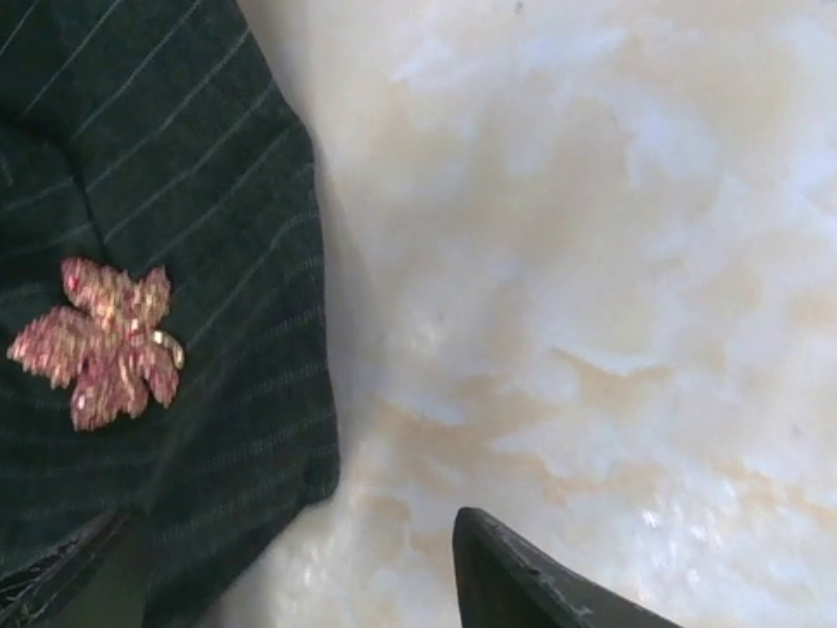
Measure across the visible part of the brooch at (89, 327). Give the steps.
Physical size ≈ 4.1 cm
Edges: (76, 259), (109, 421)
Size in pixels = √((109 − 76)² + (421 − 259)²) = 165 px
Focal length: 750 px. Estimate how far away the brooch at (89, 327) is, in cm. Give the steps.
Distance from the camera = focal length × physical size ÷ size in pixels = 750 × 4.1 ÷ 165 = 18.6 cm
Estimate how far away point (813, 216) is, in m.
0.163
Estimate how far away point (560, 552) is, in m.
0.186
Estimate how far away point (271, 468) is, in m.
0.186
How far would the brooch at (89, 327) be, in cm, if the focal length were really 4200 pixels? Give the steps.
Distance from the camera = focal length × physical size ÷ size in pixels = 4200 × 4.1 ÷ 165 = 104.4 cm
